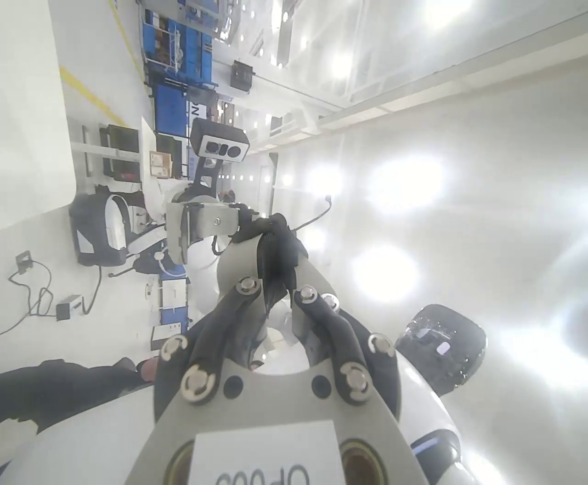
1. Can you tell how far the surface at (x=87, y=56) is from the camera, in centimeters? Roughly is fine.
204 centimeters.
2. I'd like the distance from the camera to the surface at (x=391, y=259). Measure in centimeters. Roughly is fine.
483 centimeters.
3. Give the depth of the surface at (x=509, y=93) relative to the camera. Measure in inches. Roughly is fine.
130 inches.
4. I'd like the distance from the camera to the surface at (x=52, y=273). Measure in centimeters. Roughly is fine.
152 centimeters.
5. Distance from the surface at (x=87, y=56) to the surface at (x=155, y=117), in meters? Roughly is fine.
3.15 meters.
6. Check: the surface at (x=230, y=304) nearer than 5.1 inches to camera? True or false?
True.
